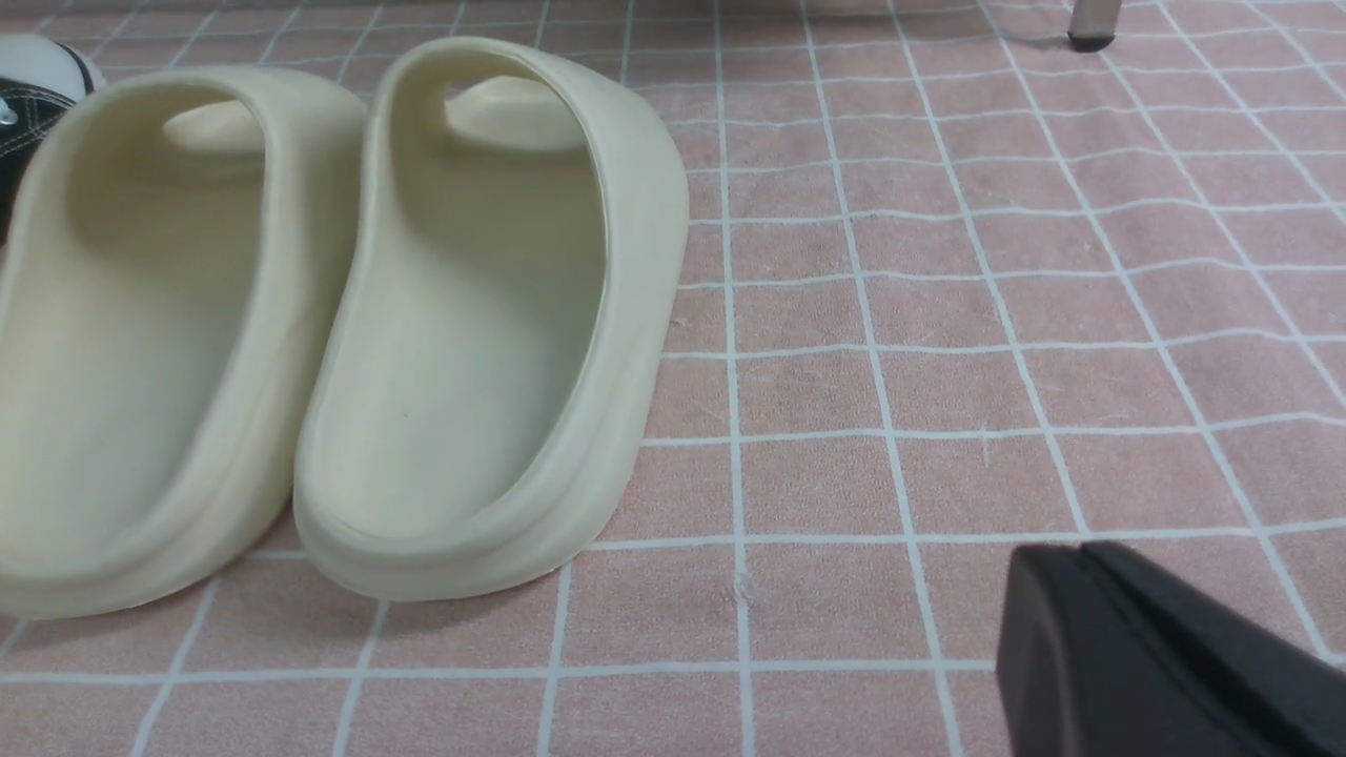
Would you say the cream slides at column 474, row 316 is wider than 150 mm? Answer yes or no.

No

